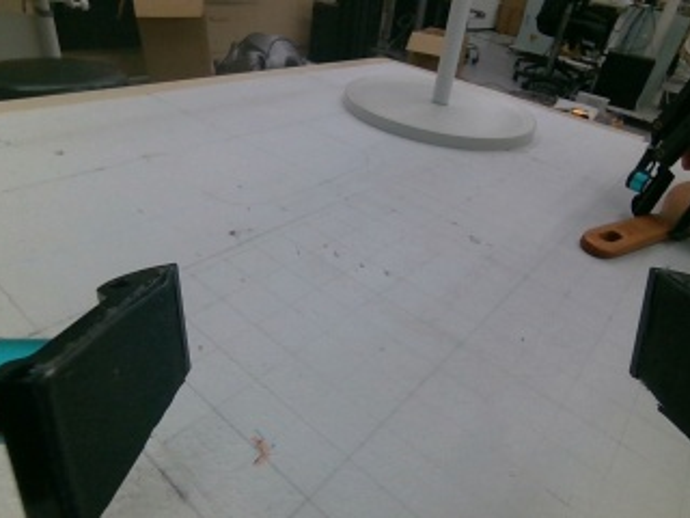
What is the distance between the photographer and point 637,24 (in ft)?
10.451

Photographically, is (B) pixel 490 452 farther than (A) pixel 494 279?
No

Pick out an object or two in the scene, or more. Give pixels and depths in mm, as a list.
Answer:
- spatula [660,221]: 340 mm

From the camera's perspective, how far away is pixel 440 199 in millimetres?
341

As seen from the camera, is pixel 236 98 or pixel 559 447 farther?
pixel 236 98

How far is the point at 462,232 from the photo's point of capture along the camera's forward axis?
30.4 centimetres

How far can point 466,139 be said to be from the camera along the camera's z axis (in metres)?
0.431

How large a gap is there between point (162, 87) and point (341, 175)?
0.247 metres

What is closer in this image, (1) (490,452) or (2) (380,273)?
(1) (490,452)

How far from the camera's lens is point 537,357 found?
8.39 inches

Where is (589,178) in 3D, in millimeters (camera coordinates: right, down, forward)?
(226, -75, 423)

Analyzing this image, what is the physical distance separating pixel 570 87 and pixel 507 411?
3847 millimetres

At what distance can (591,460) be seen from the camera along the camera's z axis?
0.169m

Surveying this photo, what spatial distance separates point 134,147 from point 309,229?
0.162m

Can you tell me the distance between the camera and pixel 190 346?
192mm

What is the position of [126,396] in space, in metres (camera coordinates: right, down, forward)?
(-0.032, 0.020, 0.069)

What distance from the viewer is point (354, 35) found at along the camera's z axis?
2.818 m

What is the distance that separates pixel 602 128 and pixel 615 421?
1.696 ft
